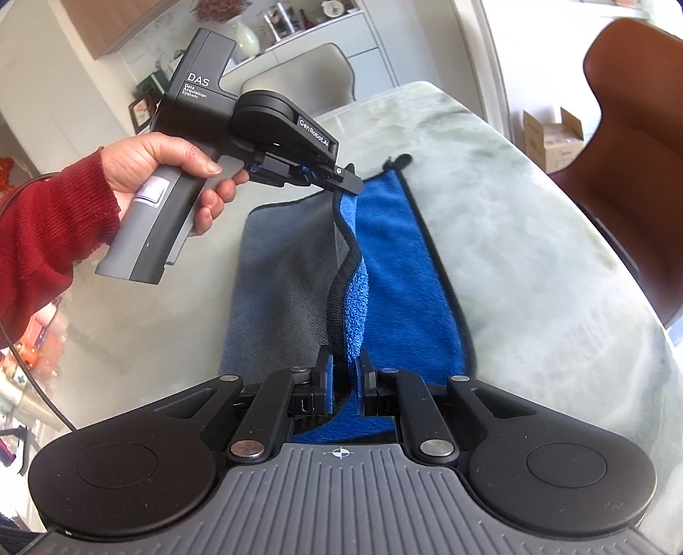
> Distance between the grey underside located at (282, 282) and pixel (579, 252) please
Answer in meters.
0.250
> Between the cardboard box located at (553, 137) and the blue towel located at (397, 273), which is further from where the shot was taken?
cardboard box
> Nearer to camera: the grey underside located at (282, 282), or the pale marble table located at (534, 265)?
pale marble table
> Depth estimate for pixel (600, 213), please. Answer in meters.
0.525
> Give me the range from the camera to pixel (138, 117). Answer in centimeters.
125.7
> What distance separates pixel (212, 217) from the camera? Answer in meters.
0.212
